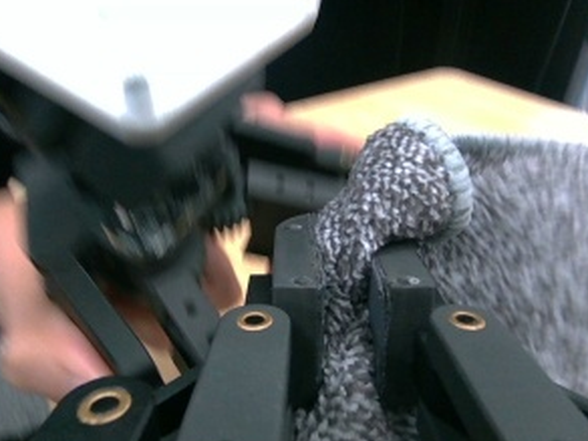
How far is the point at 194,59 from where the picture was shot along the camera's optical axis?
0.075 metres

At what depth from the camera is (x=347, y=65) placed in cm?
130.0

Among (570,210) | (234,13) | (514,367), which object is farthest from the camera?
(570,210)

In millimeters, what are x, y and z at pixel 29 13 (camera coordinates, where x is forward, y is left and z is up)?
(68, 41, 32)

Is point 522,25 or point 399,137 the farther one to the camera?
point 522,25

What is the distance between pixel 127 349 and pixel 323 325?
1.89 inches

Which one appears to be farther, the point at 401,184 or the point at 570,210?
the point at 570,210

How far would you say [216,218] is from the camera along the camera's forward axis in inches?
5.01

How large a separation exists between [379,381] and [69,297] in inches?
2.75

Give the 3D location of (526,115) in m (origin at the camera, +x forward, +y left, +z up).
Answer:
(0.515, -0.276, 0.124)

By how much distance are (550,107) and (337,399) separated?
0.578m

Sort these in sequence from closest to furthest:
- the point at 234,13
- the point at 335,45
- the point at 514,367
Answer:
the point at 514,367
the point at 234,13
the point at 335,45

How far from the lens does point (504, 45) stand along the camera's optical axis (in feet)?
4.276

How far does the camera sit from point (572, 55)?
1234 mm

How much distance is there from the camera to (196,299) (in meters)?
0.112

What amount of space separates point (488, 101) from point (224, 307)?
19.74 inches

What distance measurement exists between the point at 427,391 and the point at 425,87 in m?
0.589

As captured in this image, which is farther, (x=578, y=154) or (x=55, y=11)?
(x=578, y=154)

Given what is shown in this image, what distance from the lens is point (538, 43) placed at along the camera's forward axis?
1.246m

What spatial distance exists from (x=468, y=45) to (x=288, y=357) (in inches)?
60.10

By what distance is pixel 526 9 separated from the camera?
48.65 inches

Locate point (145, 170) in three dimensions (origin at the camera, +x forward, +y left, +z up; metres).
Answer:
(0.087, 0.029, 0.010)

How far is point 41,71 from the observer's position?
65 mm
